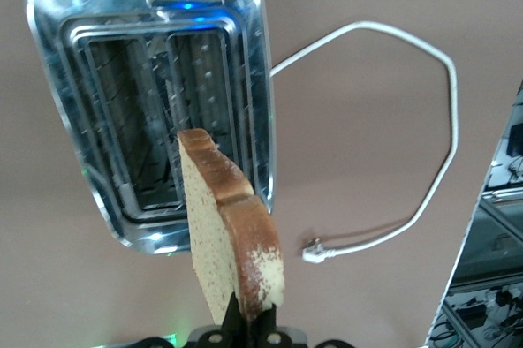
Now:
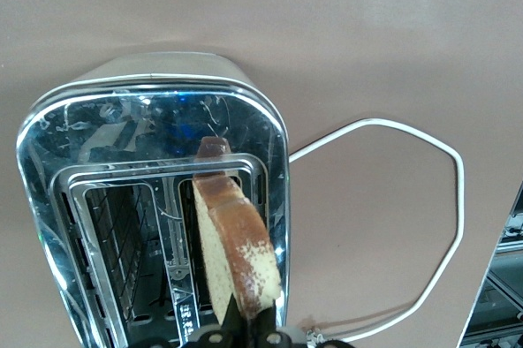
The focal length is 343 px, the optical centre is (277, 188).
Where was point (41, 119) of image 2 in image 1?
out of view
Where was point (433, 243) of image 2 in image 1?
[427, 156]
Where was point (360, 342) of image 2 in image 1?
[358, 254]
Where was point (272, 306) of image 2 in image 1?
on the gripper
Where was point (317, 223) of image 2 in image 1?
[312, 132]
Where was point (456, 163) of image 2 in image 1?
[448, 70]
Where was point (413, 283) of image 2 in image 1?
[408, 198]
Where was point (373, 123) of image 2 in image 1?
[362, 26]
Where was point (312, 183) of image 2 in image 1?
[305, 90]
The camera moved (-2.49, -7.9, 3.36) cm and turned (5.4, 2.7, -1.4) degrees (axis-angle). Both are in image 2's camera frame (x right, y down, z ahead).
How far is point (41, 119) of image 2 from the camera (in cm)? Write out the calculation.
Same point in image 1: out of view, so can't triangulate
Depth by eye ≈ 17.0 cm
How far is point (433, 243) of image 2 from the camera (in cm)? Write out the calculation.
Same point in image 1: (427, 156)
Lens distortion: small
Without the rotation = (427, 156) rotated by (-5.4, -2.7, 1.4) degrees = (408, 192)
Parallax in y = 192 - 243 = -51 px
Pixels from centre = 192 - 188 = 4 px
Depth = (focal length × move down - pixels from centre × move ahead) / parallax = (343 × (-7.9) - 4 × 3.36) / (-51) = (-2709.7 - 13.44) / (-51) = -2723.14 / (-51) = 53.4 cm
